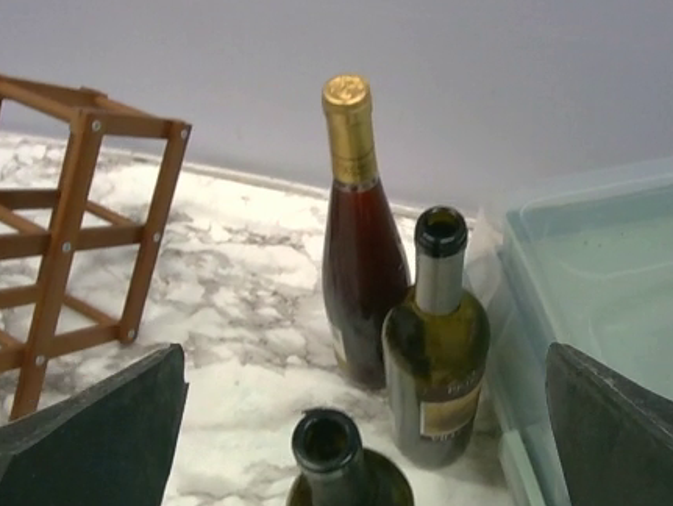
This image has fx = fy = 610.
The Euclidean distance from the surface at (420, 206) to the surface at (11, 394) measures 48 centimetres.
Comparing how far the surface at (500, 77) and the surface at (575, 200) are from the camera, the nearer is the surface at (575, 200).
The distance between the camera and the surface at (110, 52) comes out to 72 centimetres.
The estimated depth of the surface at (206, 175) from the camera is 79 centimetres.
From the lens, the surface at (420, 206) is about 73 centimetres away.
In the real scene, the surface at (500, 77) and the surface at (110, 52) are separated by 44 centimetres, point to point.
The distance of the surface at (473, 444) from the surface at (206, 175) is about 47 centimetres.
